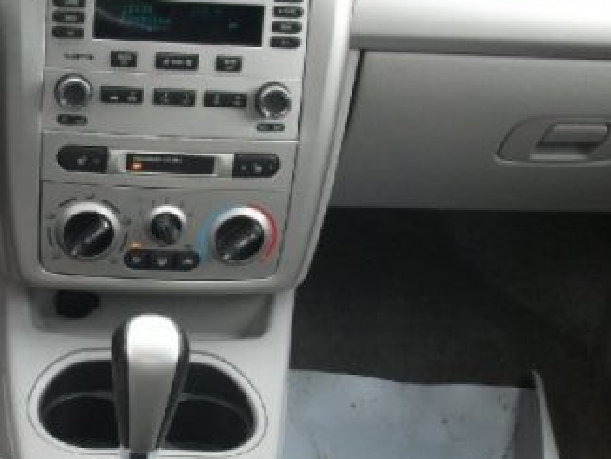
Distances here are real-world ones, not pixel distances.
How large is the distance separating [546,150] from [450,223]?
0.58 m

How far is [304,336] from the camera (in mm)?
2092

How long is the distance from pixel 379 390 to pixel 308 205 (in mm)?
644

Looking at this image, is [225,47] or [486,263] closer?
[225,47]

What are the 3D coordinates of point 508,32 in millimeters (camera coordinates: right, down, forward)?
(220, -215, 1447)

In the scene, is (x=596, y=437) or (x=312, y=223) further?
(x=596, y=437)

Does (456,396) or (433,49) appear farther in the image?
(456,396)

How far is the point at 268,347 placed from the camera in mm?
1577

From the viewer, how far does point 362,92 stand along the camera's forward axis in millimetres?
1493

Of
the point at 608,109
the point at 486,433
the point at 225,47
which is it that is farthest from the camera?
the point at 486,433

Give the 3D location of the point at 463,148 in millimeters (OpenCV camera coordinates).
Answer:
(193, -99, 1624)

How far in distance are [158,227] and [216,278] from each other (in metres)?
0.11

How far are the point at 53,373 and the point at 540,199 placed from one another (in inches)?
27.8

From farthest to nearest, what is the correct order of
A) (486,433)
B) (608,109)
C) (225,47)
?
(486,433), (608,109), (225,47)

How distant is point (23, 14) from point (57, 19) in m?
0.03

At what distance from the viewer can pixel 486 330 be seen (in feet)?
7.10

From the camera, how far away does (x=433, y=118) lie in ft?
5.10

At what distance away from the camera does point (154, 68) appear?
1331mm

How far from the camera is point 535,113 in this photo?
1.57m

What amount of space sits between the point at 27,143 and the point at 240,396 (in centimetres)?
41

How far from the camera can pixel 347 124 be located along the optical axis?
155cm

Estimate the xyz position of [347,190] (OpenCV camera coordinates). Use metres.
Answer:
(0.05, -0.05, 1.72)

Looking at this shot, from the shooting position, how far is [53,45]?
1.31 metres
